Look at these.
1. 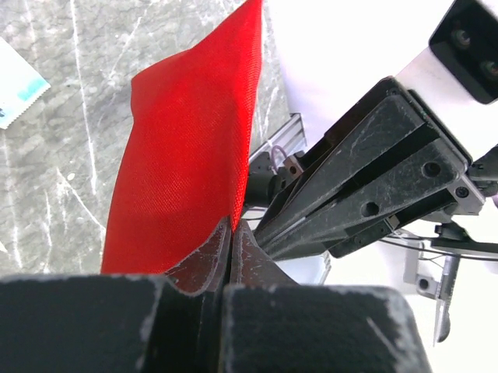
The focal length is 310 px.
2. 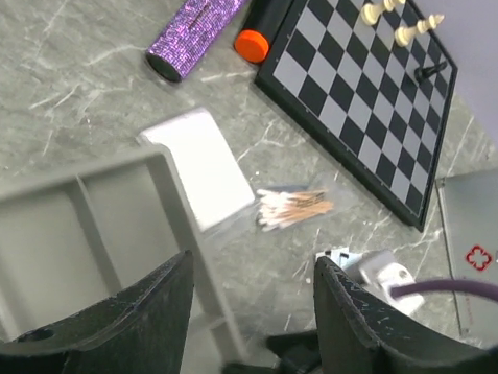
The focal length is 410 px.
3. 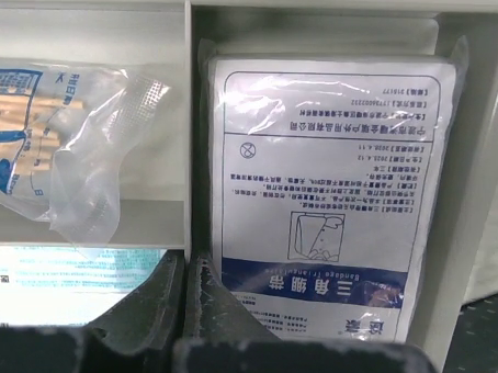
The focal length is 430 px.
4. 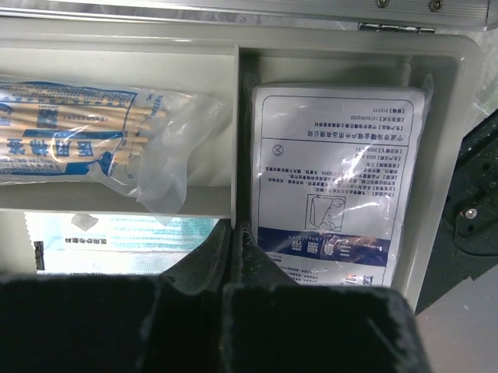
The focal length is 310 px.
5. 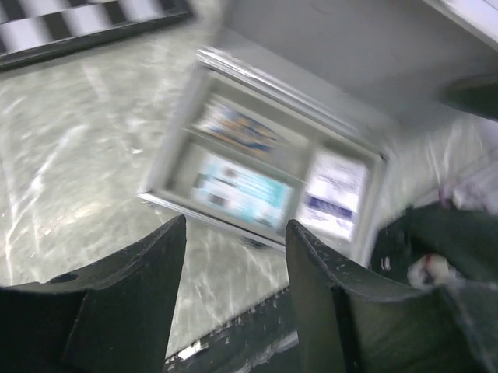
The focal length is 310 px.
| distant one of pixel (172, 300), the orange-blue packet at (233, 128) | the orange-blue packet at (233, 128) |
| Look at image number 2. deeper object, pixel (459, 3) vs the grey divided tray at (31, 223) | pixel (459, 3) |
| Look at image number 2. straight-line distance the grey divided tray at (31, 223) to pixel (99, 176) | 54 mm |
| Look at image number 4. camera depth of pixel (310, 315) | 31 mm |
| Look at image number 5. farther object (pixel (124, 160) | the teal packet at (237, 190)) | pixel (124, 160) |
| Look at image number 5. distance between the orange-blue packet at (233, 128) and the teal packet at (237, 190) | 69 mm |
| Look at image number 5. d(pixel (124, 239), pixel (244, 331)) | 199 mm |
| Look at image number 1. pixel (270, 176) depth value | 540 mm |
